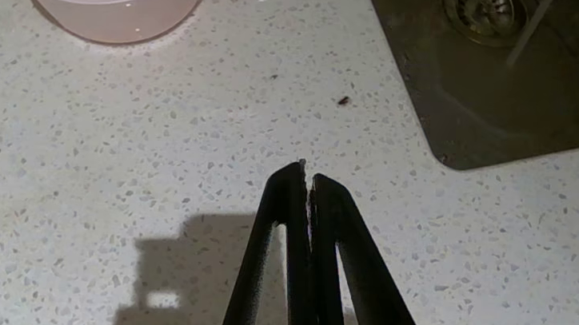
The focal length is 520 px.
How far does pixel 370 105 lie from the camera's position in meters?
0.308

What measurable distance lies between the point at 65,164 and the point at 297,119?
5.16 inches

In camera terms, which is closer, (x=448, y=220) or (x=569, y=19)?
(x=448, y=220)

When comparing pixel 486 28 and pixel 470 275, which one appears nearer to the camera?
pixel 470 275

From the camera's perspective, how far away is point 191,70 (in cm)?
31.1

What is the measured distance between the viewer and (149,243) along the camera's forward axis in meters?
0.261

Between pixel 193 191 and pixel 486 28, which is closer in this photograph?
pixel 193 191

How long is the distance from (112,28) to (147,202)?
10.6 centimetres

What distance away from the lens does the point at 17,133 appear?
28.4cm

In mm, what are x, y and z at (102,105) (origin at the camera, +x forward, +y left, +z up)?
(296, 108, 33)

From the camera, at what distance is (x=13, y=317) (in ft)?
0.783

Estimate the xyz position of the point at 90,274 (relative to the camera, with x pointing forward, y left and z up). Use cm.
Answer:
(25.1, 10.0, -5.6)

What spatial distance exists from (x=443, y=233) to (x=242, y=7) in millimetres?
185

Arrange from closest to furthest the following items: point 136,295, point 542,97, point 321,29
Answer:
point 136,295 < point 321,29 < point 542,97

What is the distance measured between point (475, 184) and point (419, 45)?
13.99 inches

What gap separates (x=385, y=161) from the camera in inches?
11.51

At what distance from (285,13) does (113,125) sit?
5.09 inches

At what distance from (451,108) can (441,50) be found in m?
0.078

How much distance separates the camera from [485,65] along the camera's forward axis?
0.600 m

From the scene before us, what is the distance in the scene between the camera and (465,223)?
278mm

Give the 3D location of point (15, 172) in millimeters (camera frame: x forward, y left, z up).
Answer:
(274, 150, -5)

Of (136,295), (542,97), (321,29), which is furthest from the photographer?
(542,97)

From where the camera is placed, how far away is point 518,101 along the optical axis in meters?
0.578
